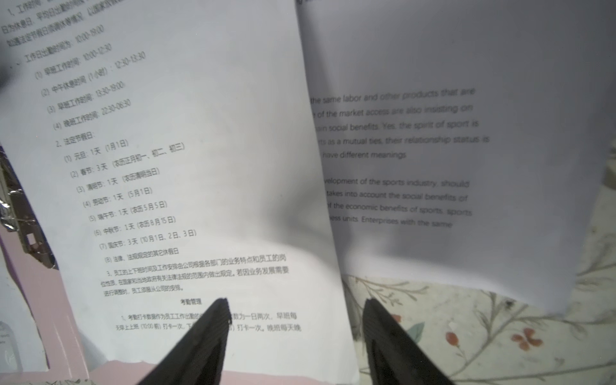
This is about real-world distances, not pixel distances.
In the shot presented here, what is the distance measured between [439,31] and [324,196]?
8.5 centimetres

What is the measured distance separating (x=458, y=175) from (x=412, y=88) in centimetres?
4.4

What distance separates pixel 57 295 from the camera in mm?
176

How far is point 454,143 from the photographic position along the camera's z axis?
0.323 feet

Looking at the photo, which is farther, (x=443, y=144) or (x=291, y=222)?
(x=291, y=222)

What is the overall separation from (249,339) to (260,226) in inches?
2.98

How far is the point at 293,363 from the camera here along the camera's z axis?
0.140 meters

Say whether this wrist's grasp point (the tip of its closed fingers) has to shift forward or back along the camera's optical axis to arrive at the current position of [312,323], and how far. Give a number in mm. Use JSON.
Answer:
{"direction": "forward", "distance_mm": 38}

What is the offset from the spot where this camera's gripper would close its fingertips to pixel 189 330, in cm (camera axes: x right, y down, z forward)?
(-3.5, -0.5, -2.1)

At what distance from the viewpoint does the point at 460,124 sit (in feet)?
0.316

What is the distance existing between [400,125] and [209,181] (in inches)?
4.02

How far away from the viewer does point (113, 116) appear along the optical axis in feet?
0.409

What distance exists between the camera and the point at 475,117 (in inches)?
3.72

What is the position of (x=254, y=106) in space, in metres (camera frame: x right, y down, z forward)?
(-0.022, -0.039, 0.110)

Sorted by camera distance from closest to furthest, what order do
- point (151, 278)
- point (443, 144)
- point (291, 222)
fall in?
point (443, 144) < point (291, 222) < point (151, 278)

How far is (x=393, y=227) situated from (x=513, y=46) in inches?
3.38

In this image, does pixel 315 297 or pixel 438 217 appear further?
pixel 315 297

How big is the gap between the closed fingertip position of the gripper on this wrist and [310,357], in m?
0.067

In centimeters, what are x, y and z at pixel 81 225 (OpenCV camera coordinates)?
(-15.1, 2.5, 15.1)

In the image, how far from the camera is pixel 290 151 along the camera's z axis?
11.3cm

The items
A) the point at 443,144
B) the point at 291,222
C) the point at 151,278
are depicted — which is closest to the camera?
the point at 443,144

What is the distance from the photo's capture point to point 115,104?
0.122m

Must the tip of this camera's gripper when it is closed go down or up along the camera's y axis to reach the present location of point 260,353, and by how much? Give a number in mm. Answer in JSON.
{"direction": "down", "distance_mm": 52}

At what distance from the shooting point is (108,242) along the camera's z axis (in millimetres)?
149

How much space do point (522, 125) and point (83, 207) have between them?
0.250 meters

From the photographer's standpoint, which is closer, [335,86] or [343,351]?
[335,86]

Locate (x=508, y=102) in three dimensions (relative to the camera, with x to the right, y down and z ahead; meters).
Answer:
(0.089, -0.033, 0.091)
